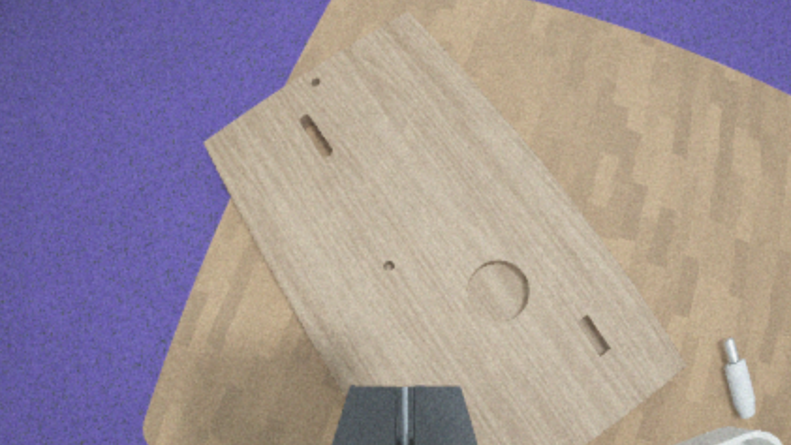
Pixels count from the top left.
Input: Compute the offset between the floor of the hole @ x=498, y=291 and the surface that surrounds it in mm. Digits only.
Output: 7
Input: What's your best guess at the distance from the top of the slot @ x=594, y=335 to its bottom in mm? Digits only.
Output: 6
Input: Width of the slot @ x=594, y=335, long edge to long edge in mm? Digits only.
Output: 6
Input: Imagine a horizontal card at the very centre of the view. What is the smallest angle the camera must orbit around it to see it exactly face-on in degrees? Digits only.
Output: 19
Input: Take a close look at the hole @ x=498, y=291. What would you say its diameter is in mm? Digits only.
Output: 25
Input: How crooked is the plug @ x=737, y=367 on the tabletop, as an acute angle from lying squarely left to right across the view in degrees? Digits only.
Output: 75
